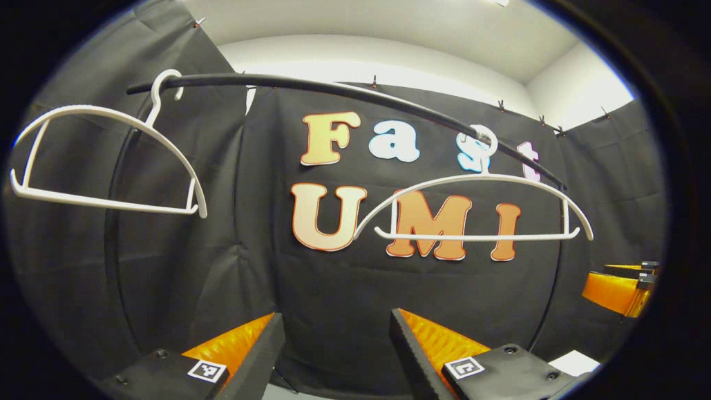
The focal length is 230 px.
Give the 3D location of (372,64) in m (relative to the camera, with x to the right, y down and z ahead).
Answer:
(0.159, -1.210, 1.427)

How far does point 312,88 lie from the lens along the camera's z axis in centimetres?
22.0

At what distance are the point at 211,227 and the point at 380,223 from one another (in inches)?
27.59

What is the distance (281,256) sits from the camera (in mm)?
919

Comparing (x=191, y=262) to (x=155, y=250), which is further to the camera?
(x=191, y=262)

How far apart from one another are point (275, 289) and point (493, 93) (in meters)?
1.90

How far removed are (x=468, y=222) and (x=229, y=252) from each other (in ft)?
3.43

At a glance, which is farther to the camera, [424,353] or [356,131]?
[356,131]

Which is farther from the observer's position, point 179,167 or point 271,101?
point 271,101

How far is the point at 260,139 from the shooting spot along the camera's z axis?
1.00 metres

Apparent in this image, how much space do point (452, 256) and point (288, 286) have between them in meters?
0.73

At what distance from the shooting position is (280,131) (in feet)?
3.35

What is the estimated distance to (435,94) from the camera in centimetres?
106.4

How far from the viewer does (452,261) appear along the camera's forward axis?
82.7cm

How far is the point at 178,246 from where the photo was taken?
1.862 feet

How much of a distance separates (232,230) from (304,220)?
1.126 ft

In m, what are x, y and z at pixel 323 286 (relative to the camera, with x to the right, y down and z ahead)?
(-0.129, 0.411, 0.855)

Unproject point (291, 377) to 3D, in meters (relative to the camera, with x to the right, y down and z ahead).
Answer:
(-0.308, 1.057, 0.759)

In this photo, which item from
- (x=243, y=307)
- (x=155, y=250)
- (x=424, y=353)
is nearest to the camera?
(x=424, y=353)

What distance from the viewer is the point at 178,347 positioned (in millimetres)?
426

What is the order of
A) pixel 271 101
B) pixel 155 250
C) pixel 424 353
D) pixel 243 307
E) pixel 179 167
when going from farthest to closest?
1. pixel 271 101
2. pixel 243 307
3. pixel 179 167
4. pixel 155 250
5. pixel 424 353

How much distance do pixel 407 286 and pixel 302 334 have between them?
546 mm

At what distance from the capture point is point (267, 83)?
0.20 m
